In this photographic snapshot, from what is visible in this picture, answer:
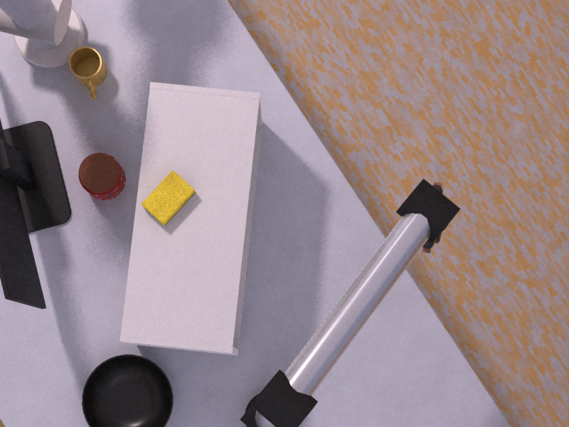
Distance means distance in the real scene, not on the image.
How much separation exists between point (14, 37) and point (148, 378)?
0.748 metres

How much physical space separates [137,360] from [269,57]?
116.2 cm

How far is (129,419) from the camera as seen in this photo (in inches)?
103.13

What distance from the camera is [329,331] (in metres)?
2.186

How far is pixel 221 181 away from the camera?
7.899 feet

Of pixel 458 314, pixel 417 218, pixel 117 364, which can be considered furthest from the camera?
pixel 458 314

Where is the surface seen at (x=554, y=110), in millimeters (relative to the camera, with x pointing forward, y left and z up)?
(3473, -716, 272)

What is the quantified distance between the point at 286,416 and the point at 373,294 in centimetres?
25.5

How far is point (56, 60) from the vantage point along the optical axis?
2.679 metres

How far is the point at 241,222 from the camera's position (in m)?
2.398

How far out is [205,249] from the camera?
239.2cm

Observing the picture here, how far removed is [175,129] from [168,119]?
0.024 metres

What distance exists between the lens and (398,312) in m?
2.649

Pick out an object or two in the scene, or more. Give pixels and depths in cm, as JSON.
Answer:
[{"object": "mug", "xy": [88, 68], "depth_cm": 270.9}, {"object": "jar", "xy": [102, 176], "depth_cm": 258.4}]

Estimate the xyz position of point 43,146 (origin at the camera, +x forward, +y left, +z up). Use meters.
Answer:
(2.683, 0.493, 0.138)

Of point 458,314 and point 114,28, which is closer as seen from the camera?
point 114,28

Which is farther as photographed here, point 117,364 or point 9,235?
point 117,364

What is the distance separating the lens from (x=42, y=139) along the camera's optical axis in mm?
2684
